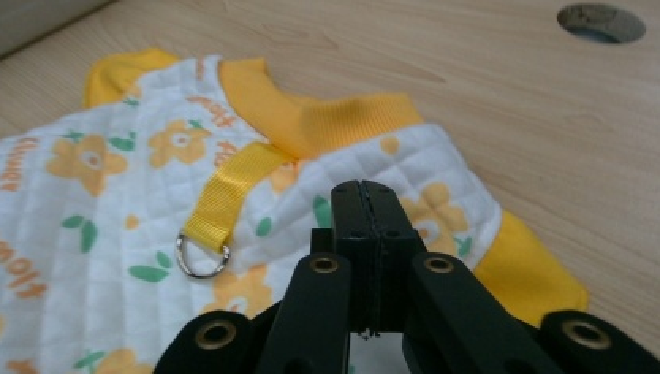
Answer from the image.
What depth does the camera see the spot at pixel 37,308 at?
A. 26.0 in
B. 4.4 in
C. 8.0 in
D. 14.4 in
B
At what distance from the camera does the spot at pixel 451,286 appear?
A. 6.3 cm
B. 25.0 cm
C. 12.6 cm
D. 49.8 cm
A
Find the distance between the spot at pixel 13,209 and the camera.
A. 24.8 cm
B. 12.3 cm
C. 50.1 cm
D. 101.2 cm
B
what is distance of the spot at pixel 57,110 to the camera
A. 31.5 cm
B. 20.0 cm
B
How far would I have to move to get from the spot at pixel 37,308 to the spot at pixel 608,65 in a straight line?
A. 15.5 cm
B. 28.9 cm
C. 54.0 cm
B
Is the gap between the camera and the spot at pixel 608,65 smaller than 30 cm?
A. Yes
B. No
A
